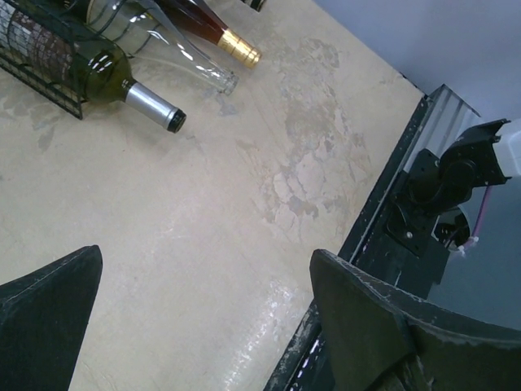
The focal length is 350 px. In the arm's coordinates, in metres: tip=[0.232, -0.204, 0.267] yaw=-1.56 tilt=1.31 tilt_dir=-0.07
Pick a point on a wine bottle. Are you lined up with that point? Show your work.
Wine bottle: pixel (92, 64)
Spot straight below the gripper: (146, 322)
Offset right in the picture ≈ -0.092 m
Offset up in the picture ≈ 0.258 m
Picture right, in the arm's axes = (cos(yaw), sin(yaw)) = (cos(-1.56), sin(-1.56)) = (0.011, -1.000)
Picture up, in the arm's axes = (-sin(yaw), cos(yaw)) = (1.000, 0.011)
Move = offset right * picture right + offset up * picture up = -0.092 * (0.011, -1.000) + 0.258 * (1.000, 0.011) = (0.257, 0.095) m
New position = tip + move = (0.232, -0.204) + (0.257, 0.095) = (0.489, -0.109) m
Distance to move = sqrt(0.257^2 + 0.095^2) = 0.274 m
Lined up (within 0.02 m)? 0.274 >= 0.02, so no
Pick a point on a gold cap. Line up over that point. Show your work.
Gold cap: pixel (231, 42)
Spot straight below the gripper: (146, 322)
Offset right in the picture ≈ 0.079 m
Offset up in the picture ≈ 0.379 m
Picture right, in the arm's axes = (cos(yaw), sin(yaw)) = (cos(-1.56), sin(-1.56)) = (0.011, -1.000)
Picture up, in the arm's axes = (-sin(yaw), cos(yaw)) = (1.000, 0.011)
Move = offset right * picture right + offset up * picture up = 0.079 * (0.011, -1.000) + 0.379 * (1.000, 0.011) = (0.380, -0.075) m
New position = tip + move = (0.232, -0.204) + (0.380, -0.075) = (0.612, -0.279) m
Distance to move = sqrt(0.380^2 + (-0.075)^2) = 0.387 m
Lined up to begin with (within 0.02 m)? 0.387 >= 0.02, so no
